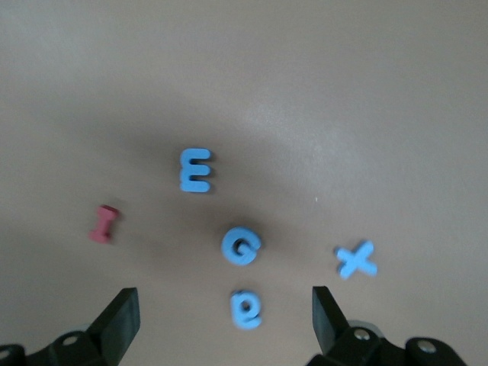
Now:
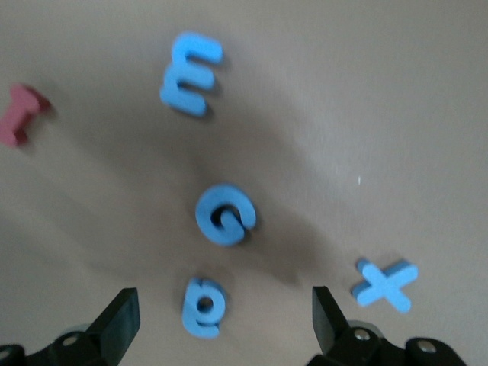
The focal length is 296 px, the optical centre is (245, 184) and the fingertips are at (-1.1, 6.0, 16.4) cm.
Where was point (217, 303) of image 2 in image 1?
[254, 302]
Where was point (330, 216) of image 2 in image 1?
[308, 225]
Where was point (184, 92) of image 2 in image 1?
[194, 181]
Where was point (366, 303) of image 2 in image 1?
[346, 277]
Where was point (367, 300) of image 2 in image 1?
[346, 274]
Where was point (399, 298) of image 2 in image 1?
[367, 266]
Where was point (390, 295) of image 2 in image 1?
[360, 266]
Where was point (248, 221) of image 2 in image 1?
[256, 246]
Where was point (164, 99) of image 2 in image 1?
[184, 189]
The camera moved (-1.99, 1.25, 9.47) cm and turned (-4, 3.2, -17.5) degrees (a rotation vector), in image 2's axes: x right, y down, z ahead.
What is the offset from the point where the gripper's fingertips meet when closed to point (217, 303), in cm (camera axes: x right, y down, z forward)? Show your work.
Match in image 1: (254, 302)
Lens distortion: small
Without the rotation = (254, 302) rotated by (4, -3.2, 17.5) degrees = (206, 274)
Parallax in y = 274 - 303 = -29 px
Pixels from centre = 274 - 184 = 90 px
Depth = (focal length * move down - pixels from centre * move ahead) / parallax = (296 * 1.25 - 90 * 9.47) / (-29) = (370 - 852.3) / (-29) = -482.3 / (-29) = 16.6 cm
Right of the camera = (x - centre x) * depth / focal length = (217 - 245) * 16.6 / 296 = -1.6 cm
Down from the camera = (y - centre y) * depth / focal length = (303 - 184) * 16.6 / 296 = 6.7 cm
Offset = (right, down, depth) - fingertips = (-1.6, 6.7, 16.6) - (-1.1, 6.0, 16.4) = (-0.5, 0.7, 0.2) cm
Between the fingers? yes
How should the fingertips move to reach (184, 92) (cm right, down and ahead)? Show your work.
Match in image 1: (194, 181)
Lens distortion: small
Without the rotation = (194, 181) rotated by (4, -3.2, 17.5) degrees = (183, 142)
Parallax in y = 142 - 92 = 50 px
Pixels from centre = 142 - 184 = -42 px
Depth = (focal length * move down - pixels from centre * move ahead) / parallax = (296 * 1.25 - (-42) * 9.47) / 50 = (370 - (-397.74)) / 50 = 767.74 / 50 = 15.4 cm
Right of the camera = (x - centre x) * depth / focal length = (184 - 245) * 15.4 / 296 = -3.2 cm
Down from the camera = (y - centre y) * depth / focal length = (92 - 184) * 15.4 / 296 = -4.8 cm
Offset = (right, down, depth) - fingertips = (-3.2, -4.8, 15.4) - (-1.1, 6.0, 16.4) = (-2.1, -10.8, -1.0) cm
Between the fingers? no
